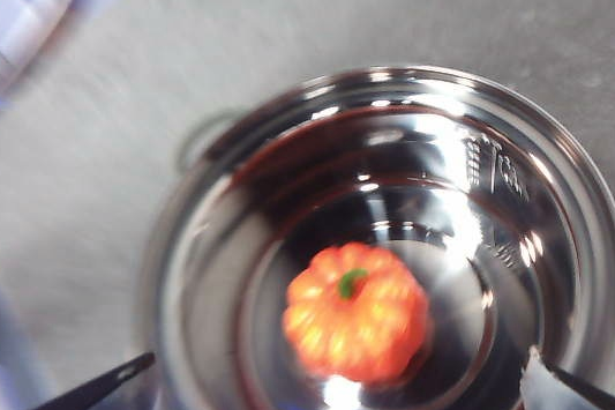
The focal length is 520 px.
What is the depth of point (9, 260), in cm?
47.2
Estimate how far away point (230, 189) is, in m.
0.29
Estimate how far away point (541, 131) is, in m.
0.26
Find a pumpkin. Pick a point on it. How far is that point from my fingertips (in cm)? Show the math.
Where the fingertips would meet: pixel (342, 366), depth ≈ 13.4 cm
Pumpkin: pixel (354, 319), depth ≈ 26.8 cm
Forward = object depth − fingertip depth = 26.8 − 13.4 = 13.4 cm
Right of the fingertips ≈ 0.6 cm
Down from the fingertips ≈ 0.1 cm
Distance = √(forward² + right² + down²) = √(13.4² + 0.6² + 0.1²) = 13.4 cm
